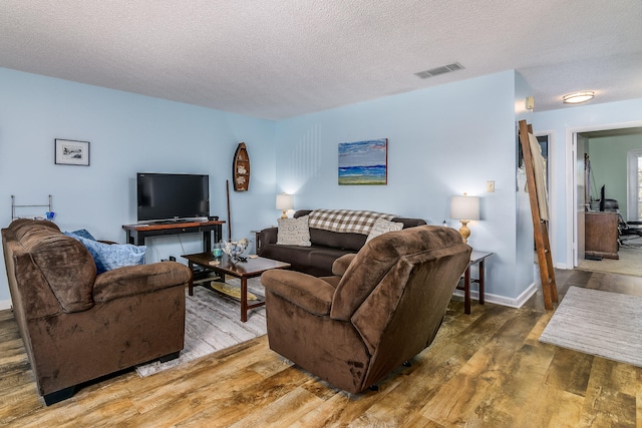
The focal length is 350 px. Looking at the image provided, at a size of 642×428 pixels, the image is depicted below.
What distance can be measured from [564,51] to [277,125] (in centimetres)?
415

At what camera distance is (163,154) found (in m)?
4.68

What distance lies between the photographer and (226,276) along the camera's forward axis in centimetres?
452

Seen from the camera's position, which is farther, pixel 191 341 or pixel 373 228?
pixel 373 228

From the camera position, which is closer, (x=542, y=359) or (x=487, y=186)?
(x=542, y=359)

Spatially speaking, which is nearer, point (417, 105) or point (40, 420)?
point (40, 420)

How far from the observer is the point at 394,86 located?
404 cm

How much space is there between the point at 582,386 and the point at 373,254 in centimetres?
162

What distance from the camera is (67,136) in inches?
154

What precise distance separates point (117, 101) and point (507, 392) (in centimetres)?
482

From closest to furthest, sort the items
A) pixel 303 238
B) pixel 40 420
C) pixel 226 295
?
pixel 40 420, pixel 226 295, pixel 303 238

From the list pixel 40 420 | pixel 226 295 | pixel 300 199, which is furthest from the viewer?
pixel 300 199

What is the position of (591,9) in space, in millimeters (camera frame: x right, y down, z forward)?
(1801, -1363, 2340)

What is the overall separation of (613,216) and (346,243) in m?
4.74

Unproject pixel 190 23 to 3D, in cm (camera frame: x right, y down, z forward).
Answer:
(-95, -138, 254)

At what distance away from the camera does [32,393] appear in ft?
6.57

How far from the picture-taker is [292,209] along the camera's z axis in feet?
19.0

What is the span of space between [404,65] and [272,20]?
144 cm

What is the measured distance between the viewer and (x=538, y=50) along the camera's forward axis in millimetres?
2992

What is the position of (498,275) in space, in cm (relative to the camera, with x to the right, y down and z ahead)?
(186, 64, 369)

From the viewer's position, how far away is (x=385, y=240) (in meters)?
1.67

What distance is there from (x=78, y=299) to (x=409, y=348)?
1896 millimetres

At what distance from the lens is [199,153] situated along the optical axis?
16.6 feet
